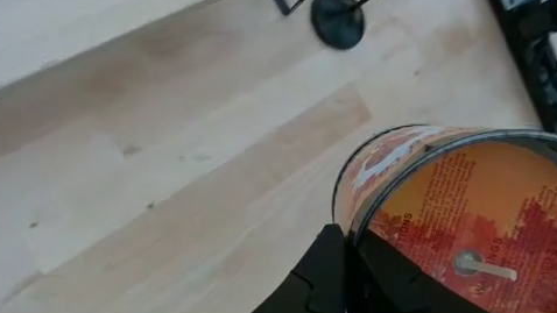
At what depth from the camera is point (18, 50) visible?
0.181 metres

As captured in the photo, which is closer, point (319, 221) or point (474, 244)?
point (474, 244)

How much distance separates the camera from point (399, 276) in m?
0.070

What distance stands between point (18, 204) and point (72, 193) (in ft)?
0.121

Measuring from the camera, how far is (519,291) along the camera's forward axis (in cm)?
9.8

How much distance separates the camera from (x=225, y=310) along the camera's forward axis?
352 millimetres

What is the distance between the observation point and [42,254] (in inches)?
11.86

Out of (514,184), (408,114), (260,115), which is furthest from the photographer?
(408,114)

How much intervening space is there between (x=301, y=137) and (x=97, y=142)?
19.1cm

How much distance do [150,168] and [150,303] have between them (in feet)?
0.384

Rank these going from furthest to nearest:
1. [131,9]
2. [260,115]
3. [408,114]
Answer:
[408,114]
[260,115]
[131,9]

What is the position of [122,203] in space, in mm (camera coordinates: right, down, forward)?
(-131, 40, 327)

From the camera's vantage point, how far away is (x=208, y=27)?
0.372 metres

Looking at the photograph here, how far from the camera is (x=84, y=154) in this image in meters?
0.320

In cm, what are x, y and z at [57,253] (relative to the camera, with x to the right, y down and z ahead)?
(-17.4, 7.7, 30.5)

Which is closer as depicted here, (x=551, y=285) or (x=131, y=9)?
(x=551, y=285)

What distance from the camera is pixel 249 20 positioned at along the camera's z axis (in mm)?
390

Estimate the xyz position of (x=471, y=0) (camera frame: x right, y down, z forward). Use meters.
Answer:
(0.277, -0.224, 0.529)

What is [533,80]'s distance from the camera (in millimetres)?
554

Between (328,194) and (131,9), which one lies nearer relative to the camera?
(131,9)

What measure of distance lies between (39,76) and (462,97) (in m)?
0.487

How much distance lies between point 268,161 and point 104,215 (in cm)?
15.5

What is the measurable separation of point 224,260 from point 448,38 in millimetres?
410
